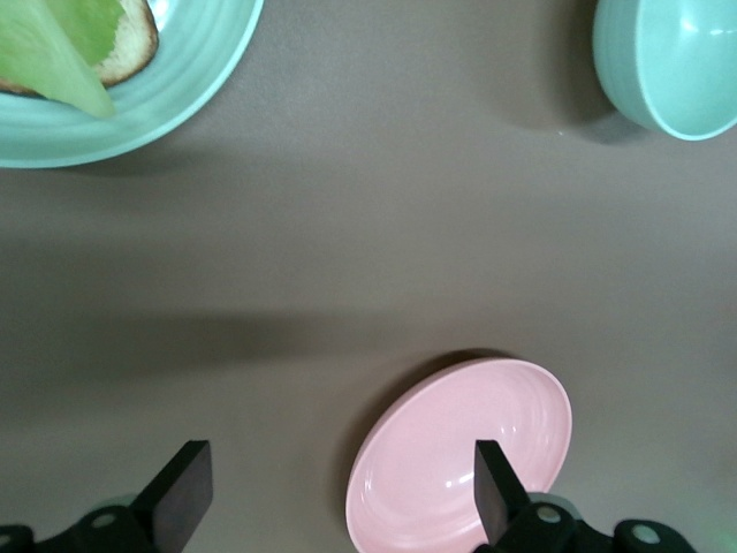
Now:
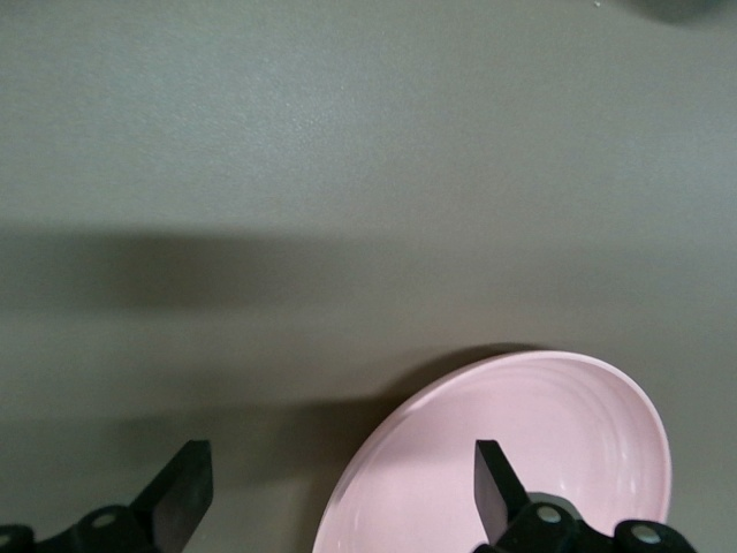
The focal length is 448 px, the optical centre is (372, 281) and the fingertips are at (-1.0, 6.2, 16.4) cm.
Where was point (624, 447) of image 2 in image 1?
[545, 415]
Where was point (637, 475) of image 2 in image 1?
[550, 432]
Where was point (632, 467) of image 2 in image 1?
[548, 427]
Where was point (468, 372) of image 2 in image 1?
[455, 373]
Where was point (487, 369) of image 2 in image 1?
[469, 370]
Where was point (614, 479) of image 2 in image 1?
[536, 434]
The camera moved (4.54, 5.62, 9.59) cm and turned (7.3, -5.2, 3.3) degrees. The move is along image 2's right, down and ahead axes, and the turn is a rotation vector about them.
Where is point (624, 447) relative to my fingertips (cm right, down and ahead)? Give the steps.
Match in image 1: (545, 415)
Lens distortion: small
Without the rotation = (545, 415) rotated by (-7.3, 5.2, -3.3) degrees = (613, 475)
Disparity in y = 475 − 447 = 28 px
Pixels from centre = 475 − 281 = 194 px
Depth = (focal length × move down − pixels from centre × move ahead) / disparity = (448 × 5.62 − 194 × 9.59) / 28 = (2517.76 − 1860.46) / 28 = 657.3 / 28 = 23.5 cm
Right of the camera ≈ 13.4 cm
Down from the camera ≈ 8.9 cm
Offset = (right, down, depth) − fingertips = (13.4, 8.9, 23.5) − (-1.0, 6.2, 16.4) = (14.4, 2.7, 7.1) cm
Between the fingers? no
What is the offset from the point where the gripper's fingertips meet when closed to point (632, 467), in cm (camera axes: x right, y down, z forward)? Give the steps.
Match in image 1: (548, 427)
Lens distortion: small
Without the rotation = (548, 427) rotated by (-7.3, 5.2, -3.3) degrees = (618, 488)
Disparity in y = 488 − 467 = 21 px
Pixels from centre = 488 − 281 = 207 px
Depth = (focal length × move down − pixels from centre × move ahead) / disparity = (448 × 5.62 − 207 × 9.59) / 21 = (2517.76 − 1985.13) / 21 = 532.63 / 21 = 25.4 cm
Right of the camera ≈ 15.0 cm
Down from the camera ≈ 10.7 cm
Offset = (right, down, depth) − fingertips = (15.0, 10.7, 25.4) − (-1.0, 6.2, 16.4) = (16.0, 4.5, 9.0) cm
Between the fingers? no
